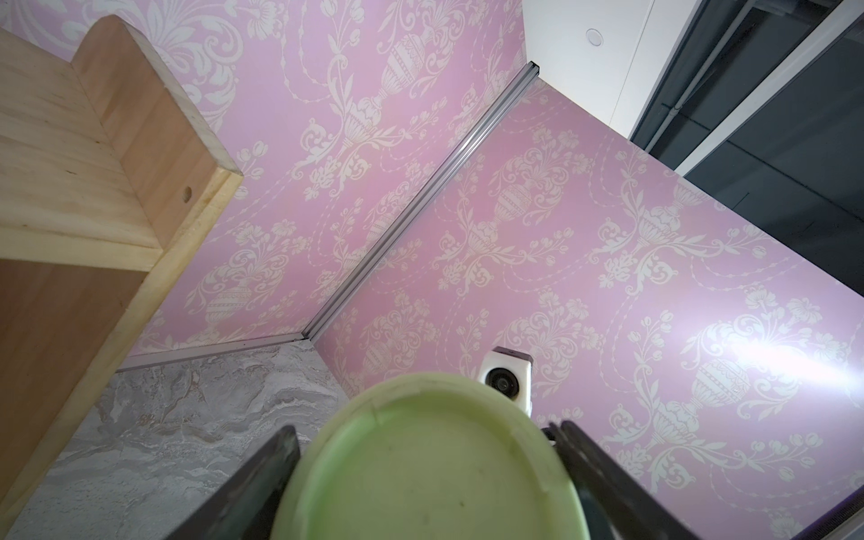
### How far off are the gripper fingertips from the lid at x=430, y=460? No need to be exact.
About 12 mm

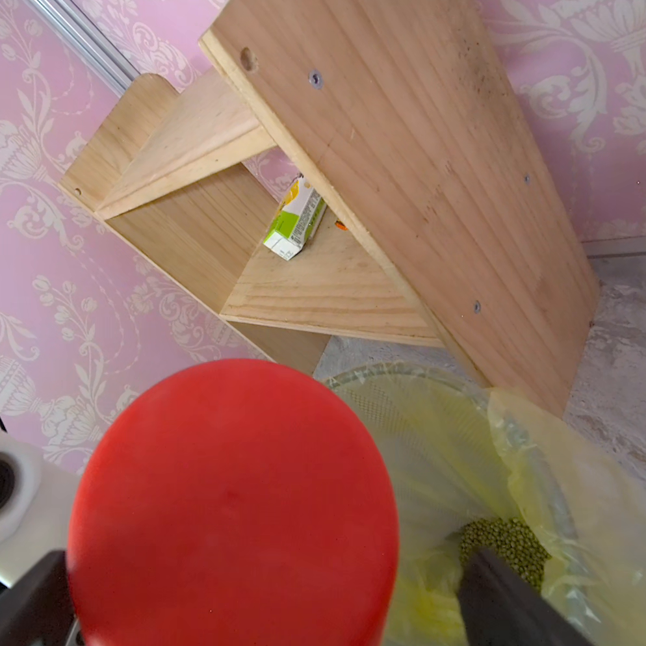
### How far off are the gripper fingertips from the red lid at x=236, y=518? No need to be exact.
About 20 mm

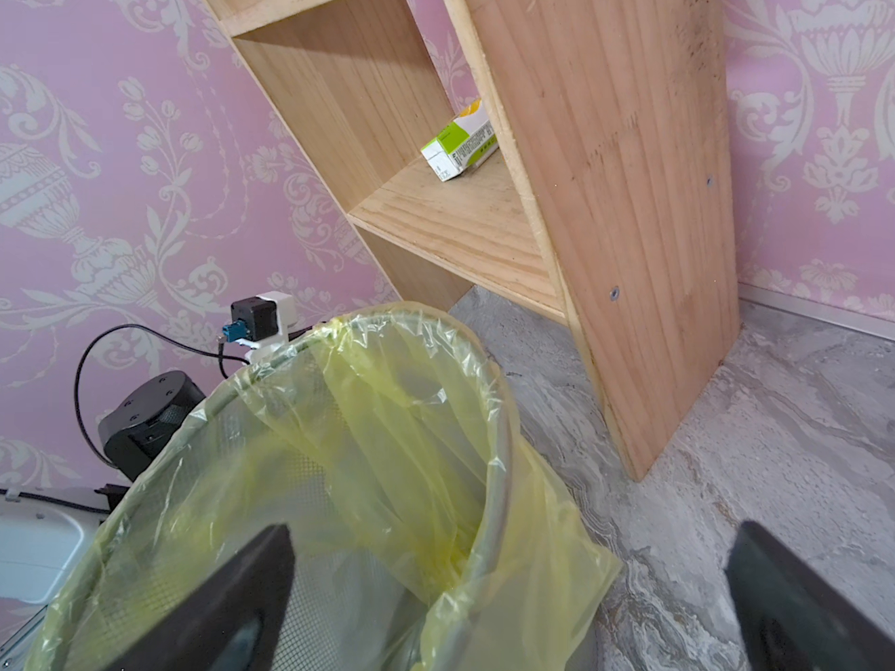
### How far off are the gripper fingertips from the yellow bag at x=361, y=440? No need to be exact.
About 265 mm

